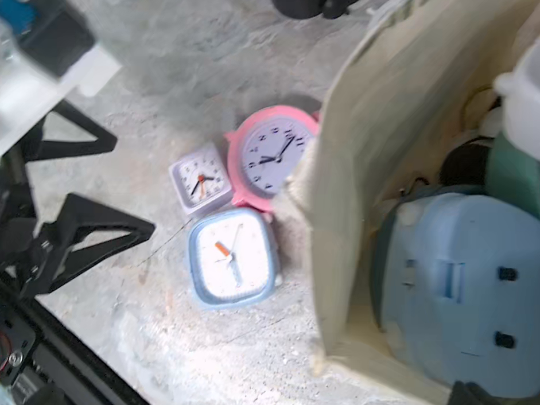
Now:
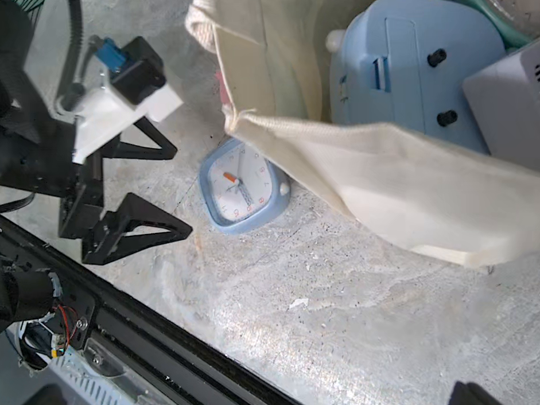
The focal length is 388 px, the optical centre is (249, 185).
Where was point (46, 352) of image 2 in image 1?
out of view
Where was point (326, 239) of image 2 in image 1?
[309, 337]
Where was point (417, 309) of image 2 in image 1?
out of view
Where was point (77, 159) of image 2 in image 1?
moved
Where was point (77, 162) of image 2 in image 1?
moved
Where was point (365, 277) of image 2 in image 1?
[341, 387]
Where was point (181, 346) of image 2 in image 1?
out of view
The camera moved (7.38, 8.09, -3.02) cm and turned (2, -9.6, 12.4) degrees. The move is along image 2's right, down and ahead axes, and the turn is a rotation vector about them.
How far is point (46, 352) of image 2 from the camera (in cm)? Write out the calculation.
In image 1: out of view, so can't triangulate
Depth ≈ 54.0 cm
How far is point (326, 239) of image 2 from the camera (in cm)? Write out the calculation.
In image 1: (309, 337)
Lens distortion: small, but non-square pixels can throw off triangulation
Depth ≈ 39.5 cm
